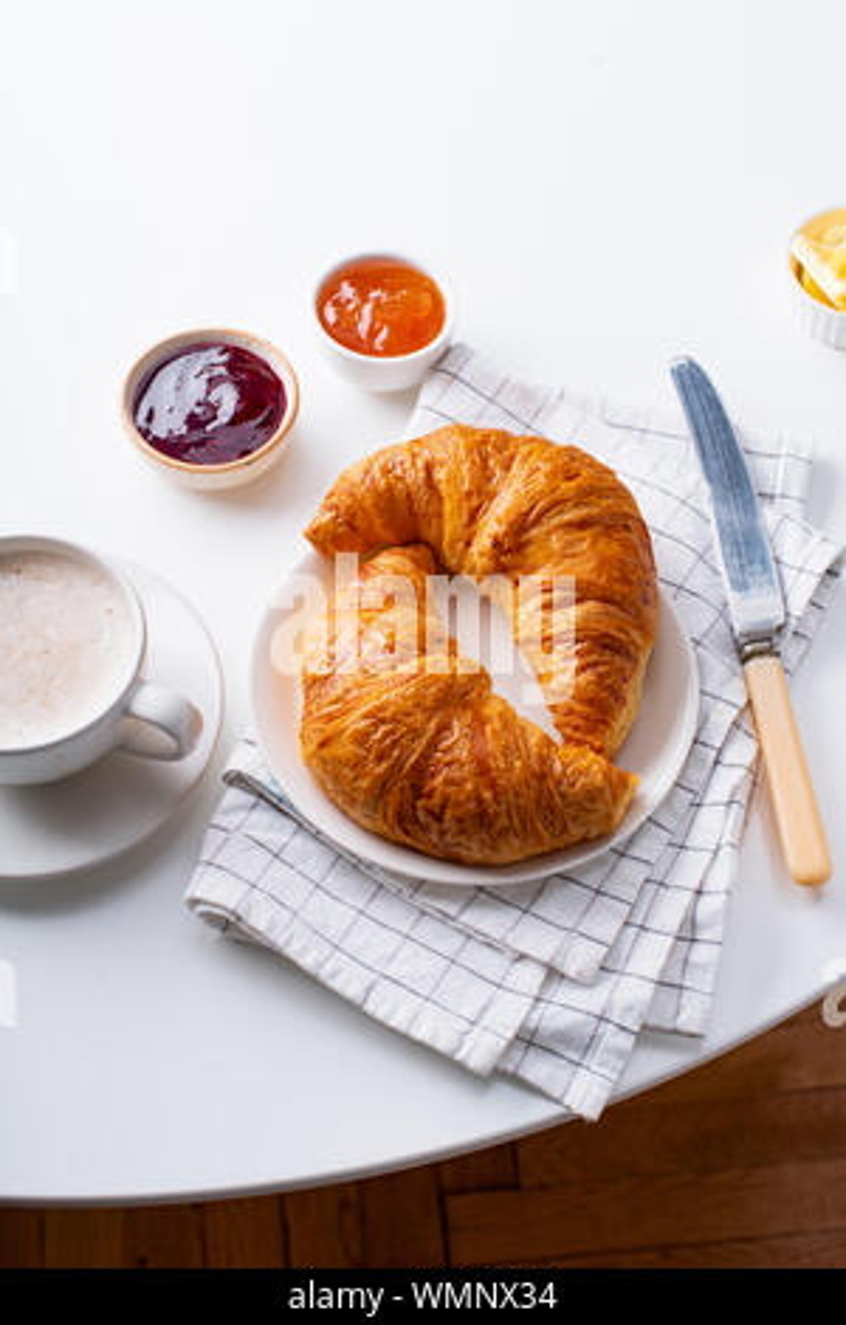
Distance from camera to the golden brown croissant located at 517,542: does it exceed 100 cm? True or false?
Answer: False.
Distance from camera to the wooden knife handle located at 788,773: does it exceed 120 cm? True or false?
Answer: False.
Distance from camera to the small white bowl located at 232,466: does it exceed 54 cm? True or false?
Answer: True.
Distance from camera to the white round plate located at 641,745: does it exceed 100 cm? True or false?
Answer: False.
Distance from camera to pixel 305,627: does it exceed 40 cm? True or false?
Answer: True.
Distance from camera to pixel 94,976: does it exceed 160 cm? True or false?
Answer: False.
